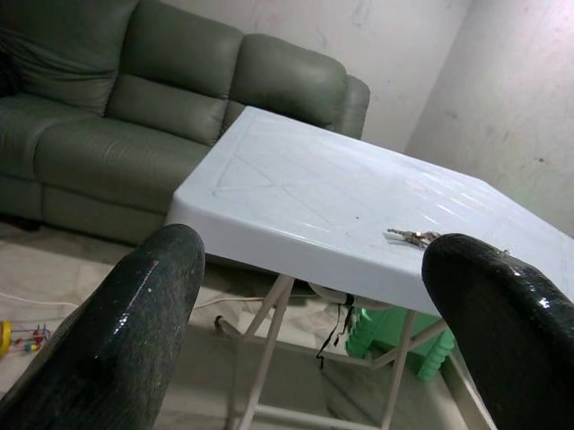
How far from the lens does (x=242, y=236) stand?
0.346 meters

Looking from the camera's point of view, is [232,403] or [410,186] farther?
[232,403]

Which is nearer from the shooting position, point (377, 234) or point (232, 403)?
point (377, 234)

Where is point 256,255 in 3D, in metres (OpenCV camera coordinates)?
(-0.035, 0.041, 0.352)

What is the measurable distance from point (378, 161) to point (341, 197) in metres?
0.374

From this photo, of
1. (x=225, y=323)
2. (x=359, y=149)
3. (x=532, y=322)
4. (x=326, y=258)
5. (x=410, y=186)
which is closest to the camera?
(x=532, y=322)

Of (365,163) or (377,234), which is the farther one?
(365,163)

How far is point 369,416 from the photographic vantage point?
1067 mm

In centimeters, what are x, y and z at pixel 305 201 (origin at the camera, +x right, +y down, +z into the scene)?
(1.5, -1.5, 45.3)

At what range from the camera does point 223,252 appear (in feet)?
1.152

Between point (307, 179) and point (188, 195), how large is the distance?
0.229 m

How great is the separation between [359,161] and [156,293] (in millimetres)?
753

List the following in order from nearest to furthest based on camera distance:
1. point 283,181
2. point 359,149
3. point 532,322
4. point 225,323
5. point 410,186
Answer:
point 532,322 → point 283,181 → point 410,186 → point 359,149 → point 225,323

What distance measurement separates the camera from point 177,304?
80mm

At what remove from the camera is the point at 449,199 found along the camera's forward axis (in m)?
0.733

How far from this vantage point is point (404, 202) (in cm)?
61.0

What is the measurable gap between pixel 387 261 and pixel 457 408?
1134 mm

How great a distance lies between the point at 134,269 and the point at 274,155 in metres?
0.562

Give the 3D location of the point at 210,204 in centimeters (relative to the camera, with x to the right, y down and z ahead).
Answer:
(-8.0, -0.8, 35.3)

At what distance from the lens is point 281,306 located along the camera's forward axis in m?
0.843

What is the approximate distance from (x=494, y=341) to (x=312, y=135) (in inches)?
33.54

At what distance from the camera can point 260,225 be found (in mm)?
348

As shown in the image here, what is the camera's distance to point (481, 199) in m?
0.831
